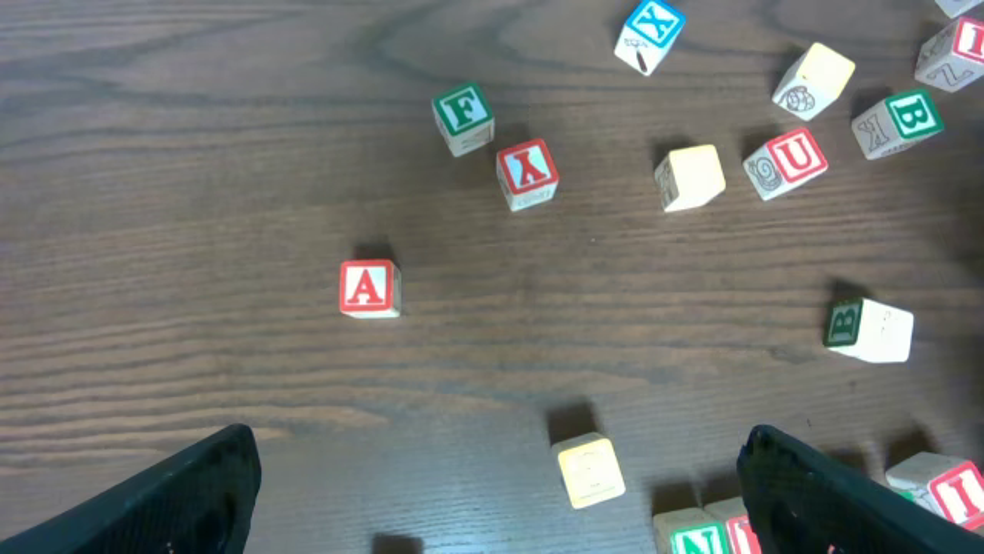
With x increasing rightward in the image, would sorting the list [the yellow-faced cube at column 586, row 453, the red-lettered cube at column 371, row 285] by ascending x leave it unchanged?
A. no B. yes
A

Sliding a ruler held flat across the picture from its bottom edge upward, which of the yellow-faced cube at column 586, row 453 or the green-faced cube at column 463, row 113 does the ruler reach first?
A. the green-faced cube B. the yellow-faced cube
B

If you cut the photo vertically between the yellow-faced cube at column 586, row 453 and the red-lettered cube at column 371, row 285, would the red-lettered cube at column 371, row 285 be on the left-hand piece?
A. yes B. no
A

